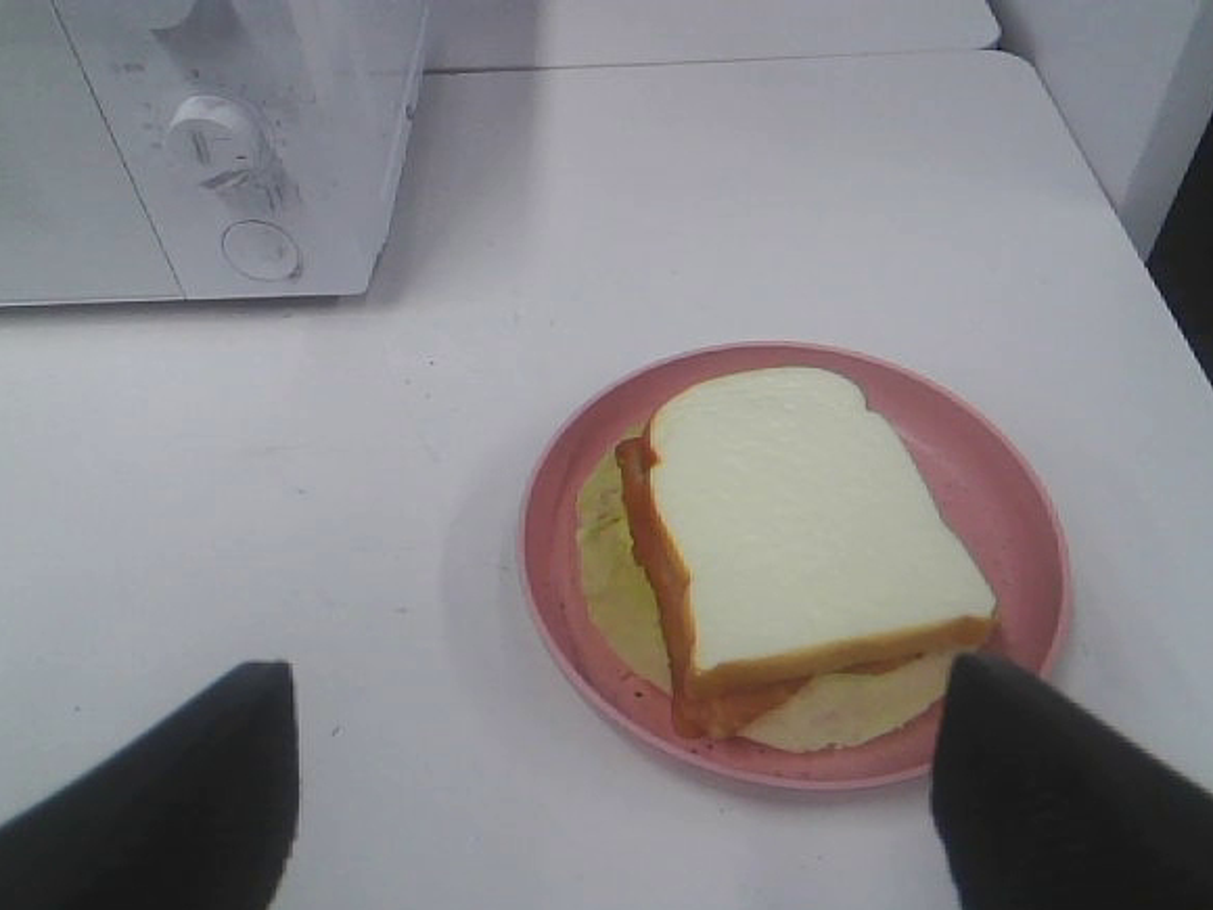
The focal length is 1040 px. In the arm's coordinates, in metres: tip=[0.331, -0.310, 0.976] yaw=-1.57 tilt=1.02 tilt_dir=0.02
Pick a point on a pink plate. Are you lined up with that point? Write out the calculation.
Pink plate: at (990, 496)
Where the gripper would land, going straight down: below the image
Gap right in the image ≈ 0.152 m
Gap up in the image ≈ 0.200 m
Image right, in the arm's axes = (cos(yaw), sin(yaw)) = (cos(-1.57), sin(-1.57)) = (0.001, -1.000)
Image up, in the arm's axes = (-sin(yaw), cos(yaw)) = (1.000, 0.001)
Move = gap right * image right + gap up * image up = 0.152 * (0.001, -1.000) + 0.200 * (1.000, 0.001) = (0.200, -0.152) m
Target = tip + move = (0.331, -0.310) + (0.200, -0.152) = (0.531, -0.462) m
Distance to move = sqrt(0.200^2 + (-0.152)^2) = 0.251 m
Lined up (within 0.02 m)? 0.251 >= 0.02, so no
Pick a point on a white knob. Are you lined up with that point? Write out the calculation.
White knob: at (214, 134)
Where the gripper would land, going straight down: below the image
Gap right in the image ≈ -0.166 m
Gap up in the image ≈ 0.328 m
Image right, in the arm's axes = (cos(yaw), sin(yaw)) = (cos(-1.57), sin(-1.57)) = (0.001, -1.000)
Image up, in the arm's axes = (-sin(yaw), cos(yaw)) = (1.000, 0.001)
Move = gap right * image right + gap up * image up = -0.166 * (0.001, -1.000) + 0.328 * (1.000, 0.001) = (0.328, 0.166) m
Target = tip + move = (0.331, -0.310) + (0.328, 0.166) = (0.659, -0.144) m
Distance to move = sqrt(0.328^2 + 0.166^2) = 0.368 m
Lined up (within 0.02 m)? 0.368 >= 0.02, so no
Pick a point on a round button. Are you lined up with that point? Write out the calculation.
Round button: at (262, 252)
Where the gripper would land, going straight down: below the image
Gap right in the image ≈ -0.170 m
Gap up in the image ≈ 0.340 m
Image right, in the arm's axes = (cos(yaw), sin(yaw)) = (cos(-1.57), sin(-1.57)) = (0.001, -1.000)
Image up, in the arm's axes = (-sin(yaw), cos(yaw)) = (1.000, 0.001)
Move = gap right * image right + gap up * image up = -0.170 * (0.001, -1.000) + 0.340 * (1.000, 0.001) = (0.340, 0.170) m
Target = tip + move = (0.331, -0.310) + (0.340, 0.170) = (0.671, -0.140) m
Distance to move = sqrt(0.340^2 + 0.170^2) = 0.380 m
Lined up (within 0.02 m)? 0.380 >= 0.02, so no
